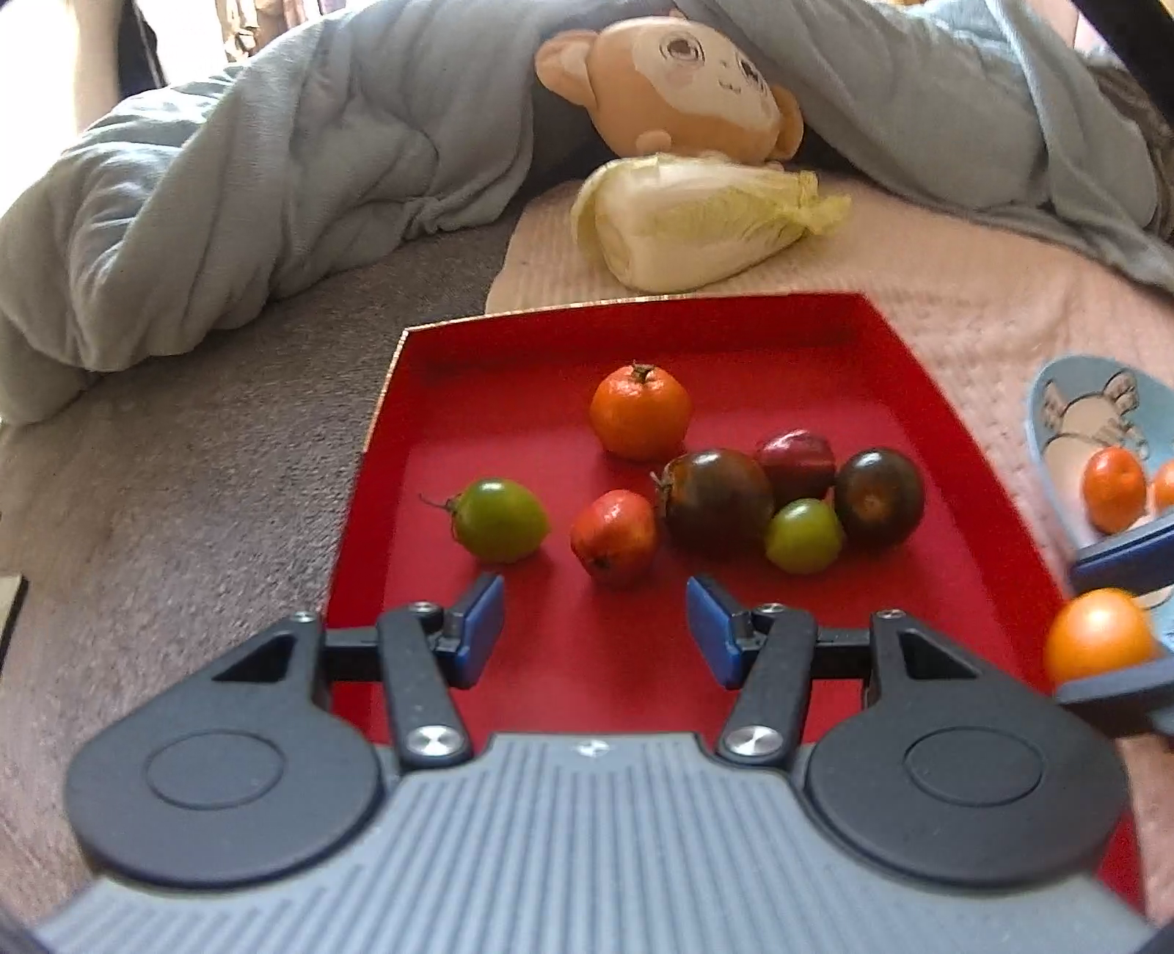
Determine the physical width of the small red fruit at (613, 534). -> Roughly 2.9 cm
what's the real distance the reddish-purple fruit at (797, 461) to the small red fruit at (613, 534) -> Roughly 7.1 cm
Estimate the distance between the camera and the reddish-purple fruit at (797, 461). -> Roughly 18.6 cm
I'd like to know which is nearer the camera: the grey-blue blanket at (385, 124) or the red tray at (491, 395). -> The red tray
